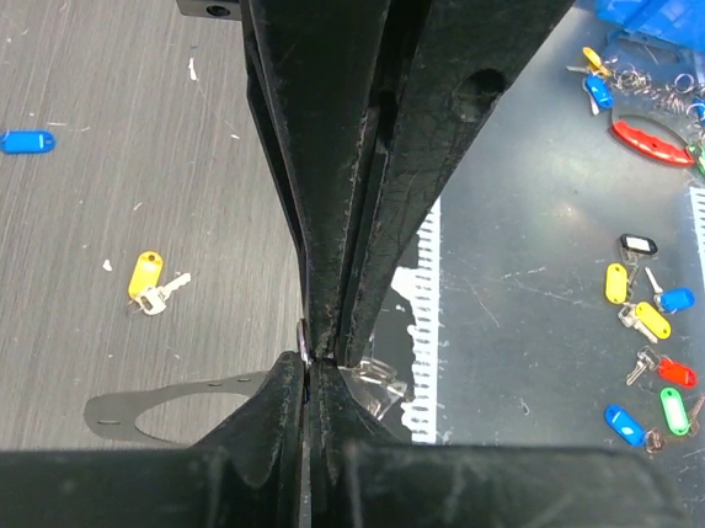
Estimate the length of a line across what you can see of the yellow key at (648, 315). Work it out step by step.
Real size ≈ 4.9 cm
Edge pixels: (637, 304), (669, 335)
Apparent size = √((669 − 637)² + (335 − 304)²) = 45 px
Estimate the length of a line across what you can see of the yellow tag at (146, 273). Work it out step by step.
Real size ≈ 3.9 cm
Edge pixels: (140, 292), (154, 252)
Apparent size = √((154 − 140)² + (292 − 252)²) = 42 px
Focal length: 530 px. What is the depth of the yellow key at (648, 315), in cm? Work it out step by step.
Distance = focal length × real size / apparent size = 530 × 4.9 / 45 = 57.7 cm
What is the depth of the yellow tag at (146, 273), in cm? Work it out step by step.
Distance = focal length × real size / apparent size = 530 × 3.9 / 42 = 49.2 cm
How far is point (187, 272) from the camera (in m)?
0.495
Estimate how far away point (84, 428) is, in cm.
43.8
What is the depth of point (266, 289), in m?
0.506
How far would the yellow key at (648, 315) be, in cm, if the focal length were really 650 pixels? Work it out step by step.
Distance = focal length × real size / apparent size = 650 × 4.9 / 45 = 70.8 cm
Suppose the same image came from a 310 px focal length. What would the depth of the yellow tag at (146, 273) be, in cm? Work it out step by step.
Distance = focal length × real size / apparent size = 310 × 3.9 / 42 = 28.8 cm
